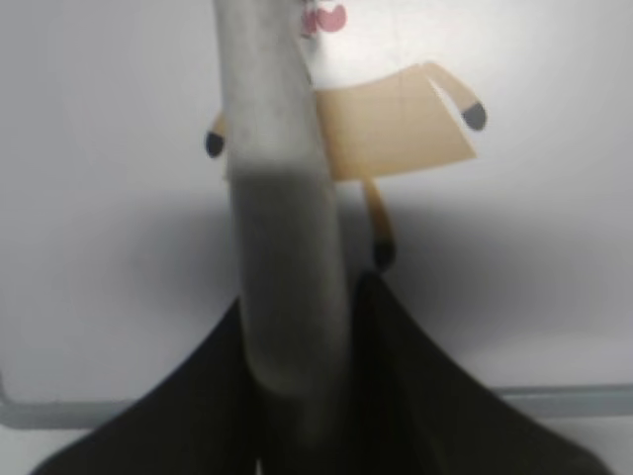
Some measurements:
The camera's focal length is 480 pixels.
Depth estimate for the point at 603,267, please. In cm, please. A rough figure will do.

11 centimeters

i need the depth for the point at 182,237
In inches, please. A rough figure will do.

5 inches

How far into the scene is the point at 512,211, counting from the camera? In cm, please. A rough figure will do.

11 centimeters

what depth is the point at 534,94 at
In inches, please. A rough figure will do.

4 inches

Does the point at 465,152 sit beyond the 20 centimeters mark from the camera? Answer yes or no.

No

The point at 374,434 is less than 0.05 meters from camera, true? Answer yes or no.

No

